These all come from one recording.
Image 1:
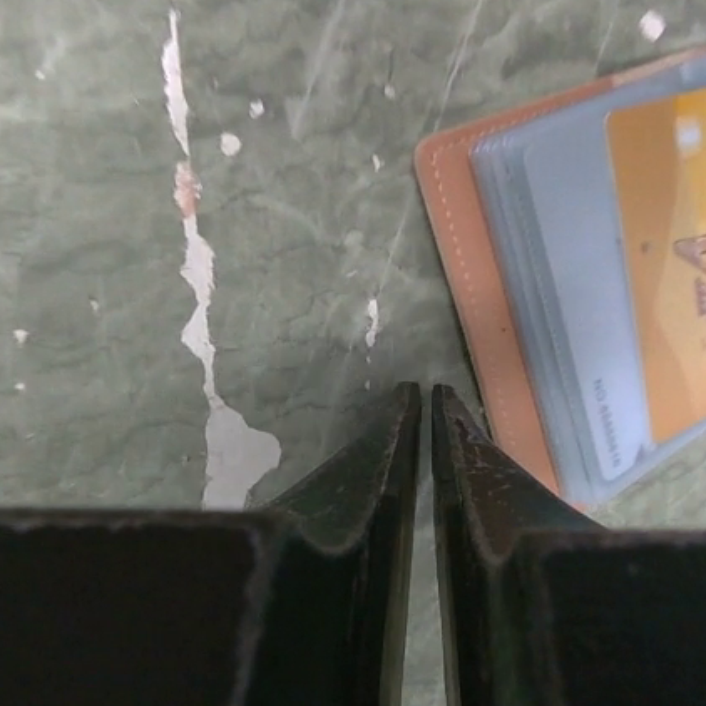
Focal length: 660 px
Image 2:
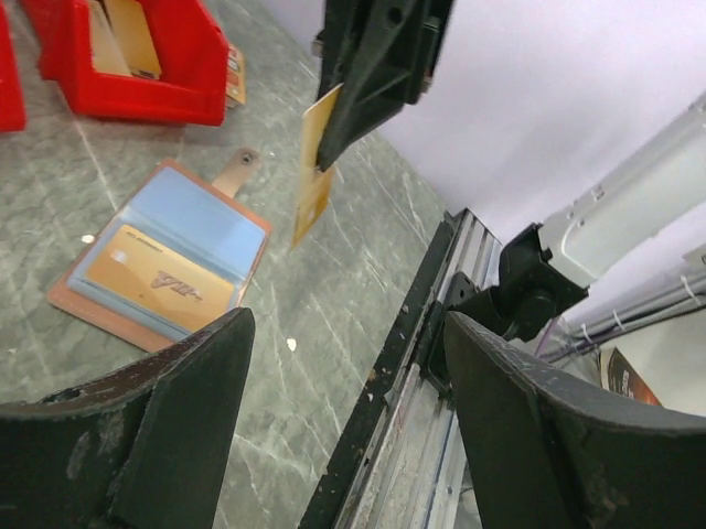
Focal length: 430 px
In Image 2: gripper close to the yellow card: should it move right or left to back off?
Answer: Right.
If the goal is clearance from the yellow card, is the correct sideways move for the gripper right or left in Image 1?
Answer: Left.
